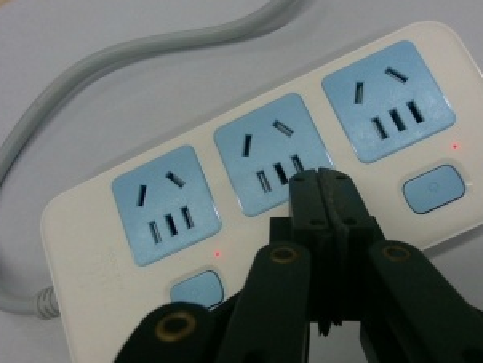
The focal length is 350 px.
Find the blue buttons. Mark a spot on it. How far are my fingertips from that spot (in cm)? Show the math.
Where the fingertips would meet: pixel (319, 197), depth ≈ 11.4 cm
Blue buttons: pixel (432, 189), depth ≈ 10.8 cm
Forward = object depth - fingertip depth = 10.8 - 11.4 = -0.6 cm
Right of the fingertips ≈ 3.5 cm
Down from the fingertips ≈ -0.3 cm
Straight-line distance = √(forward² + right² + down²) = √((-0.6)² + 3.5² + (-0.3)²) = 3.6 cm
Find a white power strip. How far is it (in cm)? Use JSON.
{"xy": [287, 181], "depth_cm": 11.5}
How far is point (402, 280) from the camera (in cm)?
6.2
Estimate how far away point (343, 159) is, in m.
0.113
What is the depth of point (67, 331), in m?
0.118
